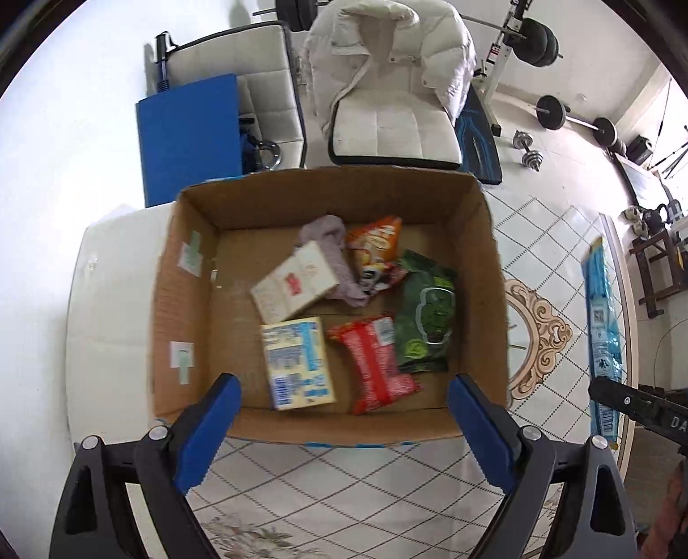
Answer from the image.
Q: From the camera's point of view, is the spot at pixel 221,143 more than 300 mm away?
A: yes
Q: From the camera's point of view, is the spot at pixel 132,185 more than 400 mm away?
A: yes
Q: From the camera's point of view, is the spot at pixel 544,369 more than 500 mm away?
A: no
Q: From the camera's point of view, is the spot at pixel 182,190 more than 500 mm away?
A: no
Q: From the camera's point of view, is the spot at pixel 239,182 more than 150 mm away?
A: yes
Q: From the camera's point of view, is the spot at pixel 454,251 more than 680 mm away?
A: no
